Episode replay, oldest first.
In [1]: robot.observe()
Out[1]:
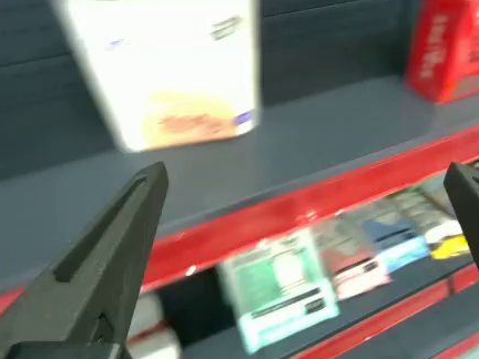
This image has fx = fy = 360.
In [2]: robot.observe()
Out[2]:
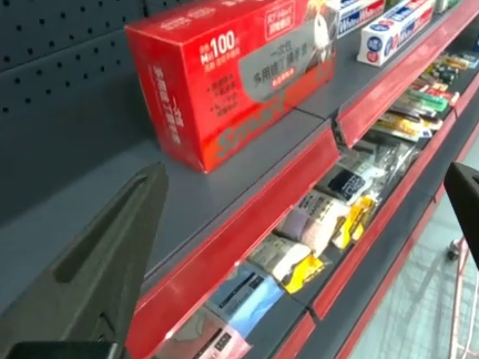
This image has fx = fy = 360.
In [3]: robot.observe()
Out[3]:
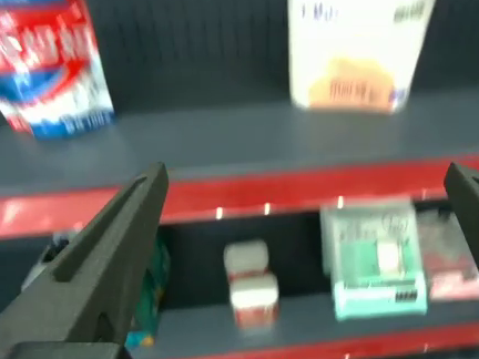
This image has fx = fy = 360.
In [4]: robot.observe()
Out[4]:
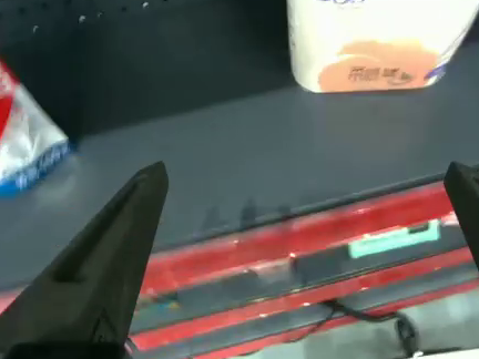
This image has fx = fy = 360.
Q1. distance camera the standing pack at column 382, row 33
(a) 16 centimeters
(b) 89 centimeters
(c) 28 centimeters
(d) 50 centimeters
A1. (c) 28 centimeters

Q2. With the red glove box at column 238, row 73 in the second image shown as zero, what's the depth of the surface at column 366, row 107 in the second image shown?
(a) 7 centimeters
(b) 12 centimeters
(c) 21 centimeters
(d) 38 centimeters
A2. (b) 12 centimeters

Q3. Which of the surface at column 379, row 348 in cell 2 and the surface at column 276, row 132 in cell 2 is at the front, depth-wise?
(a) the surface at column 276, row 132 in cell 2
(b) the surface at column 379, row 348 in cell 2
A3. (a) the surface at column 276, row 132 in cell 2

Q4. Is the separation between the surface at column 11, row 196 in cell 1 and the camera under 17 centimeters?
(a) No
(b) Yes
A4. (a) No

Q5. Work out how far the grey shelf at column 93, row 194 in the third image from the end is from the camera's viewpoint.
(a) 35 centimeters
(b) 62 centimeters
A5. (a) 35 centimeters

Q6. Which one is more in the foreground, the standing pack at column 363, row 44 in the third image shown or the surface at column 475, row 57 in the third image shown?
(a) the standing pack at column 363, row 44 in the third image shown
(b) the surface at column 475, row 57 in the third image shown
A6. (a) the standing pack at column 363, row 44 in the third image shown

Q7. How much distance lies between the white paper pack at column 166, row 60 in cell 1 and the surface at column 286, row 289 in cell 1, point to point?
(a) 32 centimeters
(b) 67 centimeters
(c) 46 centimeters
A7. (c) 46 centimeters

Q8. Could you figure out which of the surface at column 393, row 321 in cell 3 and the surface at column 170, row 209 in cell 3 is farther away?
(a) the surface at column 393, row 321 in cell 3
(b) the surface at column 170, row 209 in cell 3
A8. (a) the surface at column 393, row 321 in cell 3

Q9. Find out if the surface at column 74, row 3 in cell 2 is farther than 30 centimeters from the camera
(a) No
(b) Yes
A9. (b) Yes

